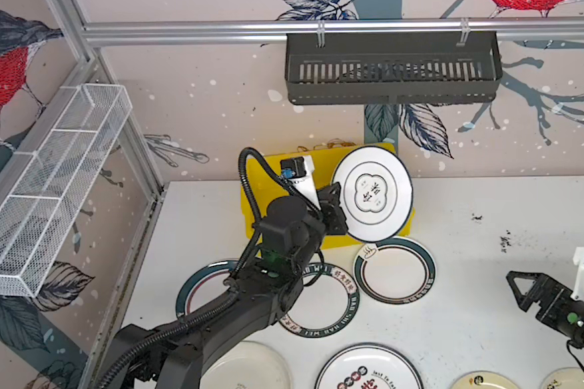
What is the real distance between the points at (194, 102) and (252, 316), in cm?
69.1
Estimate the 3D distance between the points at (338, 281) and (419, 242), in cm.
20.8
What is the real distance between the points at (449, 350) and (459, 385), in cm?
7.9
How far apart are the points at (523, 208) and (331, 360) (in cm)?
62.5
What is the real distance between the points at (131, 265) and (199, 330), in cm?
73.2
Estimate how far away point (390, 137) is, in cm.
121.1
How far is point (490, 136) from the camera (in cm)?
120.7
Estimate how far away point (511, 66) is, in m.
1.06
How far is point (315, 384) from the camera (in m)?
0.88
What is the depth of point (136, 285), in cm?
105.7
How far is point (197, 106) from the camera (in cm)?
112.5
